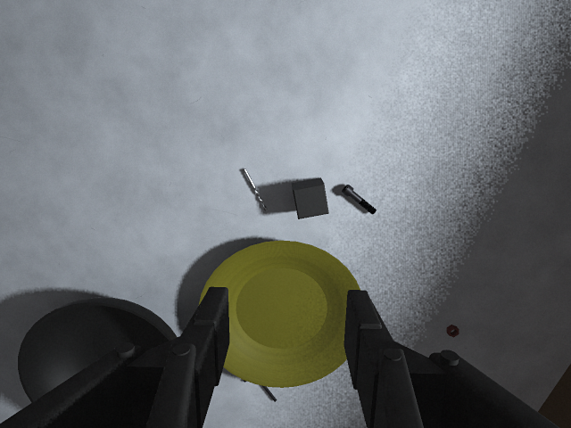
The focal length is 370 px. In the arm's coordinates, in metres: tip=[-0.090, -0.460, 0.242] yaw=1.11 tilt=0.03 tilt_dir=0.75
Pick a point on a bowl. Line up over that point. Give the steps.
Bowl: pixel (83, 340)
Spot straight below the gripper: (281, 177)
Offset right in the image ≈ -0.246 m
Offset up in the image ≈ -0.210 m
Image right, in the arm's axes = (cos(yaw), sin(yaw)) = (cos(1.11), sin(1.11)) = (0.445, 0.896)
Image up, in the arm's axes = (-sin(yaw), cos(yaw)) = (-0.896, 0.445)
Move = offset right · image right + offset up · image up = -0.246 · (0.445, 0.896) + (-0.210) · (-0.896, 0.445) = (0.079, -0.314) m
Goal = tip + move = (-0.090, -0.460) + (0.079, -0.314) = (-0.011, -0.774) m
Distance to move = √(0.079² + (-0.314)²) = 0.324 m
Lined up to begin with (within 0.02 m)? 0.324 ≥ 0.02, so no
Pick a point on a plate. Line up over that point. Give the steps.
Plate: pixel (284, 312)
Spot straight below the gripper: (281, 177)
Offset right in the image ≈ 0.006 m
Offset up in the image ≈ -0.170 m
Image right, in the arm's axes = (cos(yaw), sin(yaw)) = (cos(1.11), sin(1.11)) = (0.445, 0.896)
Image up, in the arm's axes = (-sin(yaw), cos(yaw)) = (-0.896, 0.445)
Move = offset right · image right + offset up · image up = 0.006 · (0.445, 0.896) + (-0.170) · (-0.896, 0.445) = (0.155, -0.070) m
Goal = tip + move = (-0.090, -0.460) + (0.155, -0.070) = (0.065, -0.530) m
Distance to move = √(0.155² + (-0.070)²) = 0.170 m
Lined up to begin with (within 0.02 m)? 0.170 ≥ 0.02, so no
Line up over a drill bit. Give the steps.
Drill bit: pixel (253, 187)
Spot straight below the gripper: (281, 177)
Offset right in the image ≈ -0.031 m
Offset up in the image ≈ -0.012 m
Image right, in the arm's axes = (cos(yaw), sin(yaw)) = (cos(1.11), sin(1.11)) = (0.445, 0.896)
Image up, in the arm's axes = (-sin(yaw), cos(yaw)) = (-0.896, 0.445)
Move = offset right · image right + offset up · image up = -0.031 · (0.445, 0.896) + (-0.012) · (-0.896, 0.445) = (-0.003, -0.033) m
Goal = tip + move = (-0.090, -0.460) + (-0.003, -0.033) = (-0.093, -0.493) m
Distance to move = √((-0.003)² + (-0.033)²) = 0.033 m
Lined up to begin with (within 0.02 m)? 0.033 ≥ 0.02, so no
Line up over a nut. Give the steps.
Nut: pixel (454, 332)
Spot straight below the gripper: (281, 177)
Offset right in the image ≈ 0.225 m
Offset up in the image ≈ -0.197 m
Image right, in the arm's axes = (cos(yaw), sin(yaw)) = (cos(1.11), sin(1.11)) = (0.445, 0.896)
Image up, in the arm's axes = (-sin(yaw), cos(yaw)) = (-0.896, 0.445)
Move = offset right · image right + offset up · image up = 0.225 · (0.445, 0.896) + (-0.197) · (-0.896, 0.445) = (0.277, 0.114) m
Goal = tip + move = (-0.090, -0.460) + (0.277, 0.114) = (0.187, -0.346) m
Distance to move = √(0.277² + 0.114²) = 0.300 m
Lined up to begin with (within 0.02 m)? 0.300 ≥ 0.02, so no
